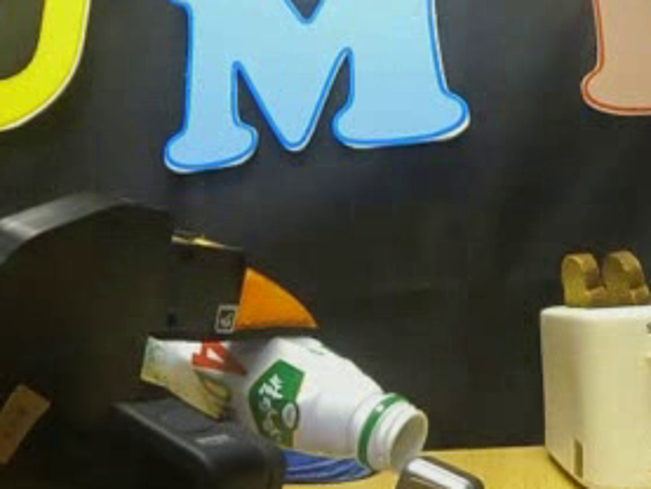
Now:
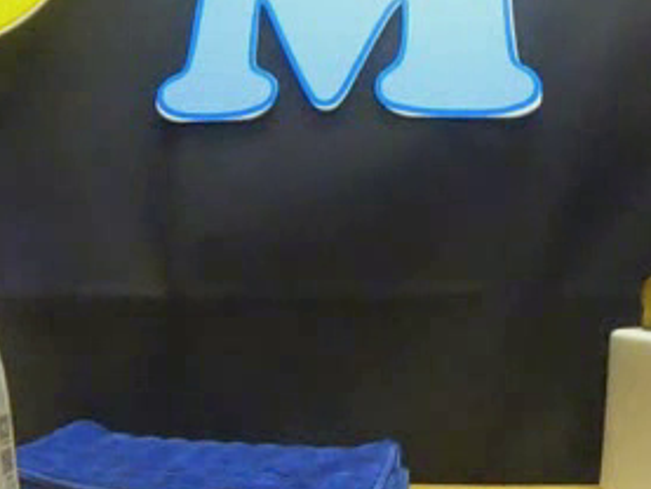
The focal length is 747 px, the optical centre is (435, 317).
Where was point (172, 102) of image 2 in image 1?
[176, 156]
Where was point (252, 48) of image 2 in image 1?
[234, 105]
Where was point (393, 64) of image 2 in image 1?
[346, 106]
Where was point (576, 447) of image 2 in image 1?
[531, 414]
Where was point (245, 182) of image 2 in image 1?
[241, 215]
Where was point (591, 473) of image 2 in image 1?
[539, 435]
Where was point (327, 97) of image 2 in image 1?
[296, 140]
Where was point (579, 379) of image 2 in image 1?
[527, 355]
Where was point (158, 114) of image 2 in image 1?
[167, 167]
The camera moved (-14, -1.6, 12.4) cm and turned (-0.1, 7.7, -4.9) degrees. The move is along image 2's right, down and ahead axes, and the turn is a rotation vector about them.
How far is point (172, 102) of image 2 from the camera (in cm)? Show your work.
In image 1: (176, 156)
Lens distortion: too large to triangulate
Depth by eye ~ 63.1 cm
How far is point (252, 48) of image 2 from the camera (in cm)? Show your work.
In image 1: (234, 105)
Lens distortion: too large to triangulate
Depth by eye ~ 63.5 cm
